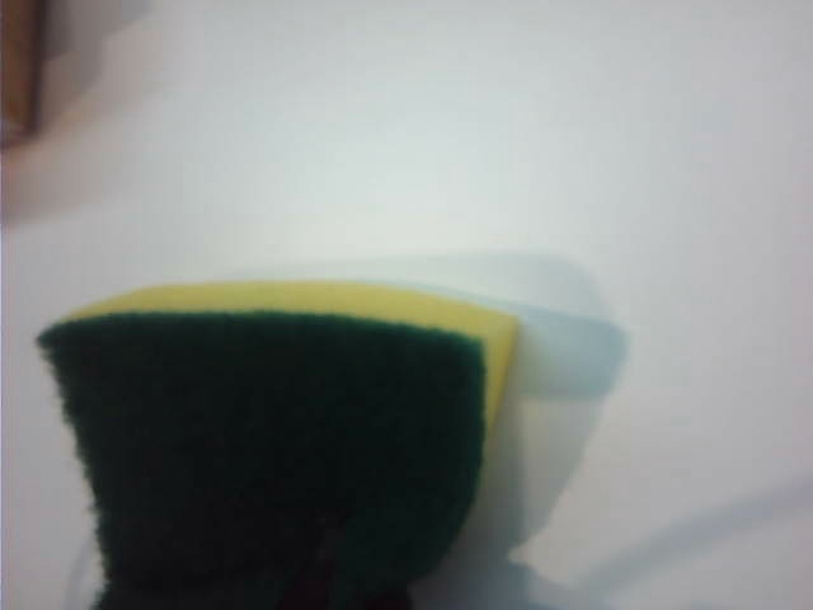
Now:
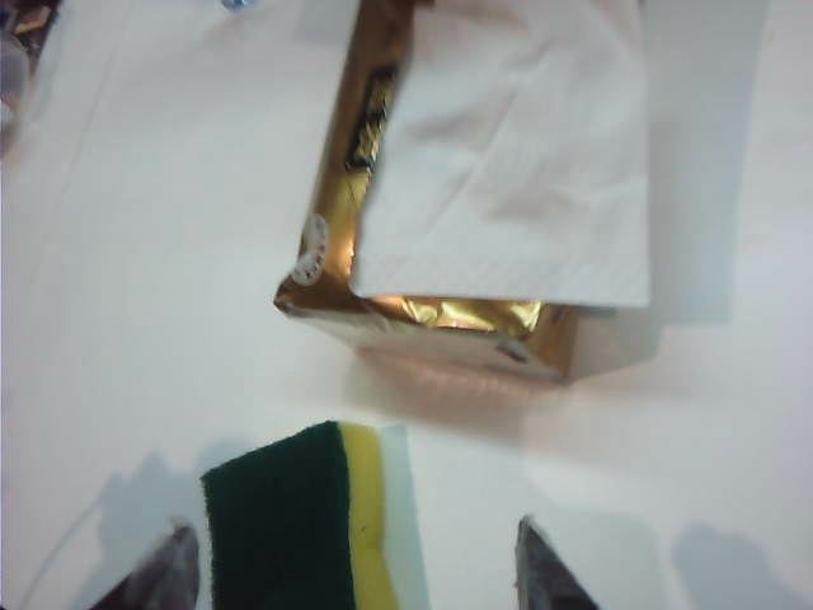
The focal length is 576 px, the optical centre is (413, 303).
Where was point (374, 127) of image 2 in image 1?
out of view
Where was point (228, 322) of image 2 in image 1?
out of view
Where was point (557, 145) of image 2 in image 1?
out of view
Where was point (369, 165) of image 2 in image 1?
out of view
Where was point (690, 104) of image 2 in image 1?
out of view
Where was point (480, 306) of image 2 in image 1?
out of view
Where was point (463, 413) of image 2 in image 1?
out of view
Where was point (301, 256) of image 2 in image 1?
out of view
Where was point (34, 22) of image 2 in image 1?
out of view
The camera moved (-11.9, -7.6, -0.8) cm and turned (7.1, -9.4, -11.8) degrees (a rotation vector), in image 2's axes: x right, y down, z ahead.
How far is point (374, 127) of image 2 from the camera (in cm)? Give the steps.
Match in image 1: out of view, so can't triangulate
Estimated depth ≈ 19.0 cm
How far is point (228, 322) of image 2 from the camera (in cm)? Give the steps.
Match in image 1: out of view, so can't triangulate
Estimated depth ≈ 31.2 cm
